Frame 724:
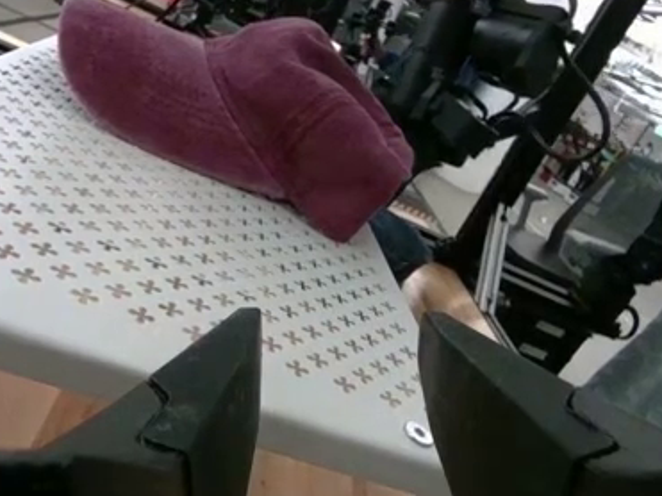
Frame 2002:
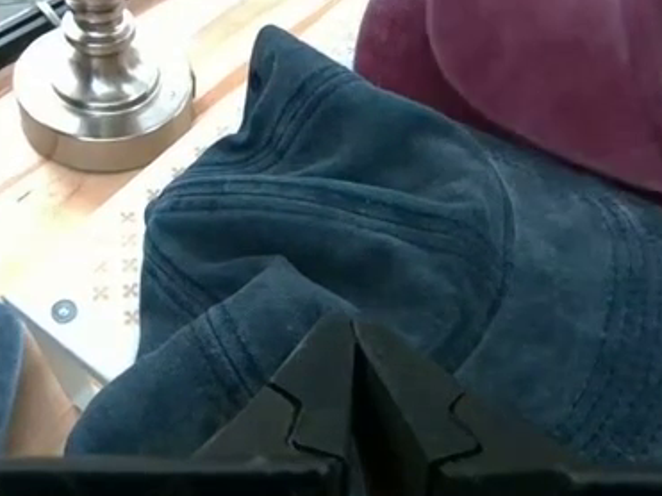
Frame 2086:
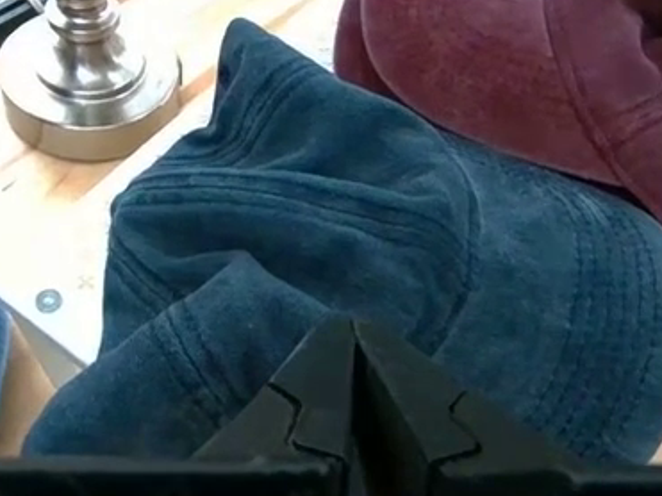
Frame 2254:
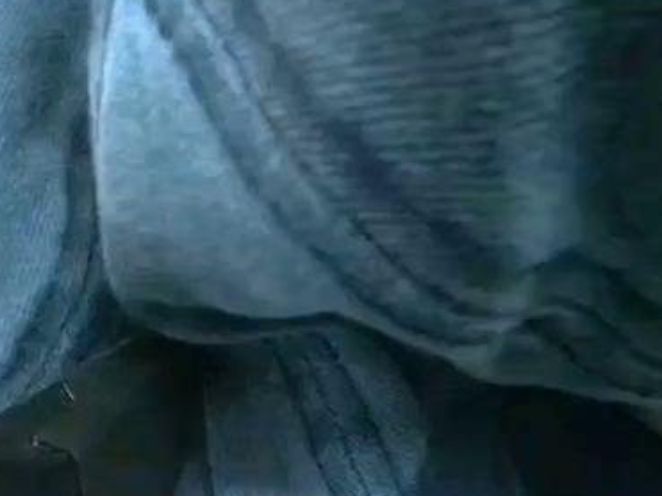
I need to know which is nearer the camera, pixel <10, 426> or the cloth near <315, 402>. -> pixel <10, 426>
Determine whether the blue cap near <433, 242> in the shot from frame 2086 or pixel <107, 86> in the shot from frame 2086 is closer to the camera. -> blue cap near <433, 242> in the shot from frame 2086
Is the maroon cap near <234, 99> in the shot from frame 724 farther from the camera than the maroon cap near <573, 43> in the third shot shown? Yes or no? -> Yes.
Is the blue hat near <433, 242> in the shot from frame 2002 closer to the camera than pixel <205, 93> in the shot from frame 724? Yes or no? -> Yes.
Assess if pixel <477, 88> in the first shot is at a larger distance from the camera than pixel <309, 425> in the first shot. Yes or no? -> Yes.
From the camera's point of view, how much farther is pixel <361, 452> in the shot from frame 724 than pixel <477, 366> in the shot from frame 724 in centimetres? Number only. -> 8.3
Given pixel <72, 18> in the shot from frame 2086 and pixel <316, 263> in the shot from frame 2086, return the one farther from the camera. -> pixel <72, 18> in the shot from frame 2086
